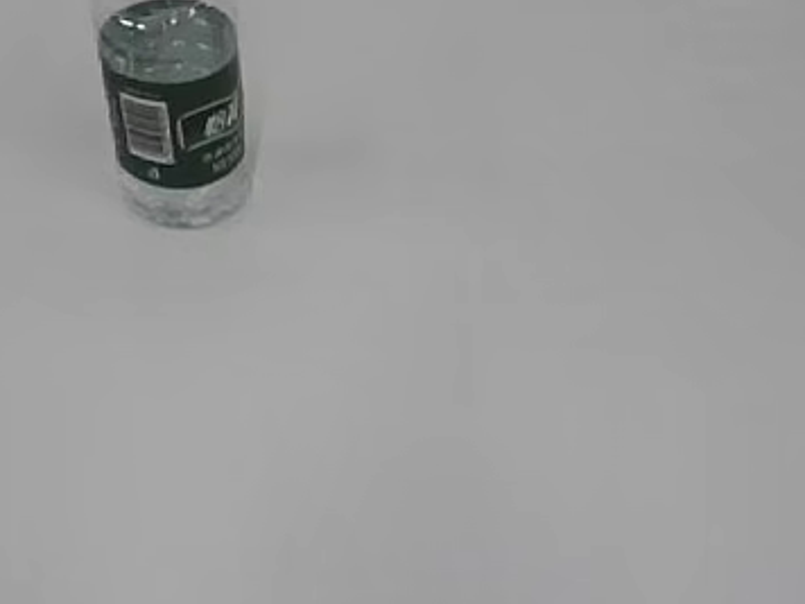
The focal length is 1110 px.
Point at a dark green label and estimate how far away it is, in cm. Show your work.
Pixel: (179, 130)
Opposite edges: (114, 128), (242, 121)
Span in pixels = √((242 - 114)² + (128 - 121)²) = 128 px
True span ≈ 5.5 cm
Depth = focal length × true span / span in pixels = 1110 × 5.5 / 128 = 47.7 cm
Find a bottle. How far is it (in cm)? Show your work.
Pixel: (163, 16)
Opposite edges: (106, 100), (241, 87)
Span in pixels = √((241 - 106)² + (100 - 87)²) = 136 px
True span ≈ 5.7 cm
Depth = focal length × true span / span in pixels = 1110 × 5.7 / 136 = 46.5 cm
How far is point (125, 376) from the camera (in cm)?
45.2
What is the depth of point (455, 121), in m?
0.572
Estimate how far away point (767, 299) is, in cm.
50.5
